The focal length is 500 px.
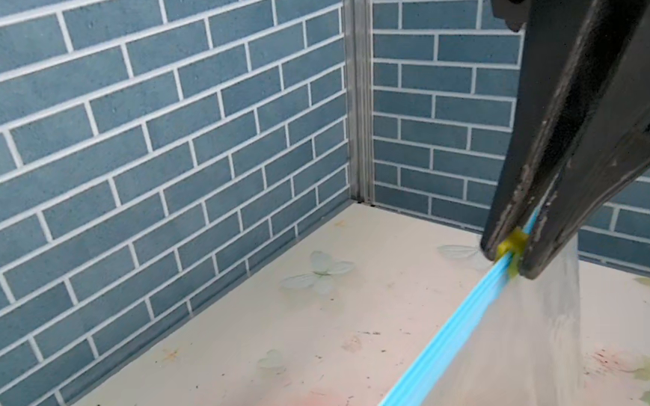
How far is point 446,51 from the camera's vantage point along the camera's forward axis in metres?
0.84

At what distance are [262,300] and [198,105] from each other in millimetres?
263

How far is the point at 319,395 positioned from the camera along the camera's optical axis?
0.54 m

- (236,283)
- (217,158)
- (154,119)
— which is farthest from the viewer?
(236,283)

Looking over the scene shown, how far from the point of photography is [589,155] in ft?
0.46

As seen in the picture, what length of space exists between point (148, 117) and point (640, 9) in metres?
0.56

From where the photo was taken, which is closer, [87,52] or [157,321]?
[87,52]

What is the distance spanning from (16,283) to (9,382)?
11.1 cm

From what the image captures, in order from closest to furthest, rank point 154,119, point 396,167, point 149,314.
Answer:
point 154,119 < point 149,314 < point 396,167

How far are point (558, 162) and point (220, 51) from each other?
1.940 ft

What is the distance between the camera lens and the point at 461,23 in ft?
2.66

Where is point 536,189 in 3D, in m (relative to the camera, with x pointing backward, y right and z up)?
(-0.157, 0.060, 0.002)

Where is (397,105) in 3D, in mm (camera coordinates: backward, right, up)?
(-921, 116, 143)

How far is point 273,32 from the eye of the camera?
76.3cm

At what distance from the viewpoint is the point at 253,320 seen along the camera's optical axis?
66.7 centimetres

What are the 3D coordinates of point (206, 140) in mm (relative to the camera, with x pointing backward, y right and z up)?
(-694, -165, 73)

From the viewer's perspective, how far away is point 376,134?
96.5 centimetres

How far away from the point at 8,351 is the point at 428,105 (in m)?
0.70

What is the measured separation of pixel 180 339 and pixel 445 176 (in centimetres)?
52.0

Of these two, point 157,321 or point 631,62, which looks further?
point 157,321

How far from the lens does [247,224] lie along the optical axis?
78.8 cm

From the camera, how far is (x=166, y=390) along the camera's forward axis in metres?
0.56

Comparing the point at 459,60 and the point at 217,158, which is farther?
the point at 459,60
